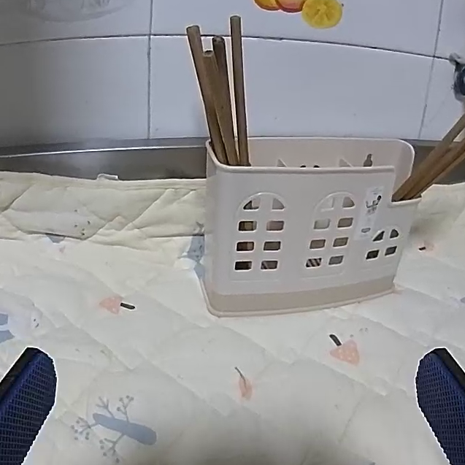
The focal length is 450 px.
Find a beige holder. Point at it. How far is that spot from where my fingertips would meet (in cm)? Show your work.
Where the fingertips would meet: pixel (235, 343), depth ≈ 13.1 cm
Beige holder: pixel (306, 230), depth ≈ 36.6 cm
Forward = object depth − fingertip depth = 36.6 − 13.1 = 23.5 cm
Right of the fingertips ≈ 5.8 cm
Down from the fingertips ≈ -3.1 cm
Total distance = √(forward² + right² + down²) = √(23.5² + 5.8² + (-3.1)²) = 24.4 cm
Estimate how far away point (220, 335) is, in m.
0.37
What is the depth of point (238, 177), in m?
0.33
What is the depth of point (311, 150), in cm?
40.0
